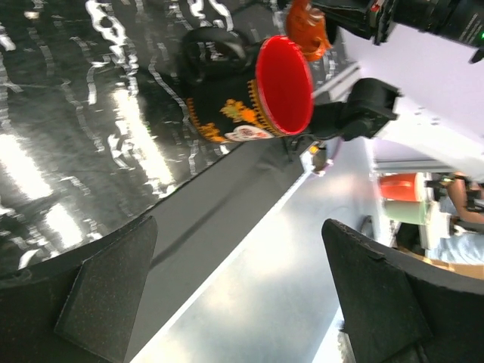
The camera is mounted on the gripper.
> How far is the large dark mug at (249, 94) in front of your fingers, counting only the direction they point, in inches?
6.8 inches
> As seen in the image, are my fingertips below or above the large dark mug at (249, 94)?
below
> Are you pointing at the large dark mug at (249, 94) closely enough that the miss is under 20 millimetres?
no
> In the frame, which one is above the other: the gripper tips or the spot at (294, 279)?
the gripper tips
